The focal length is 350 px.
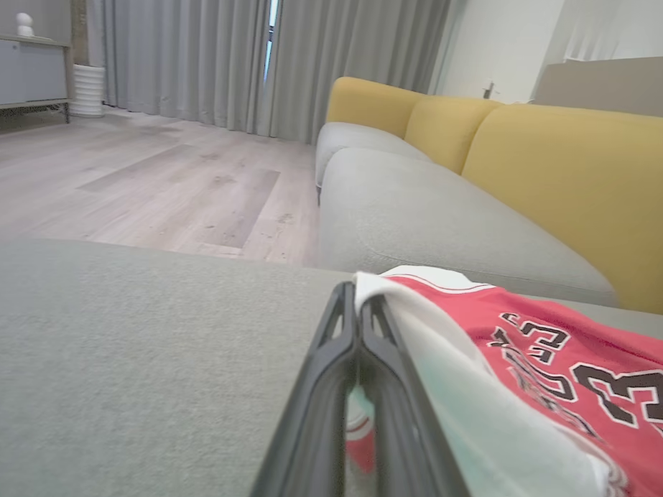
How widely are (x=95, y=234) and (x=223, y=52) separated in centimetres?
272.0

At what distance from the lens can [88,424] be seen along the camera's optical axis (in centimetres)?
18.5

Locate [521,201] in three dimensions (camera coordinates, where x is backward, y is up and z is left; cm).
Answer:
(-109.6, 15.3, -61.1)

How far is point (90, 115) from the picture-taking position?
2.77 meters

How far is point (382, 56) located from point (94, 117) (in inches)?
97.11

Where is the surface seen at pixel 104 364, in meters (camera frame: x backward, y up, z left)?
(-0.224, -0.073, 0.143)

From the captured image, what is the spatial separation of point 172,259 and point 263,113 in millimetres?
3383

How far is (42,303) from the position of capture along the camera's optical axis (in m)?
0.27

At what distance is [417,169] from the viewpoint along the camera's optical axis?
1.20 m

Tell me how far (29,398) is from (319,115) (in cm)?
357.0

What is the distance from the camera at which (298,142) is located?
11.562 ft

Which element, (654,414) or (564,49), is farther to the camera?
(564,49)

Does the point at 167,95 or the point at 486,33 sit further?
the point at 167,95

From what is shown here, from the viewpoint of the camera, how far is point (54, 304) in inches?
10.85

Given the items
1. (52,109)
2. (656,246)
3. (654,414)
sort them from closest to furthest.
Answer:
(654,414) < (656,246) < (52,109)

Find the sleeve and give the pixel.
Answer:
(470, 415)

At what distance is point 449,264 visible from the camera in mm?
587

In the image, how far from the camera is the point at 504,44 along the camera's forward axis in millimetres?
2020
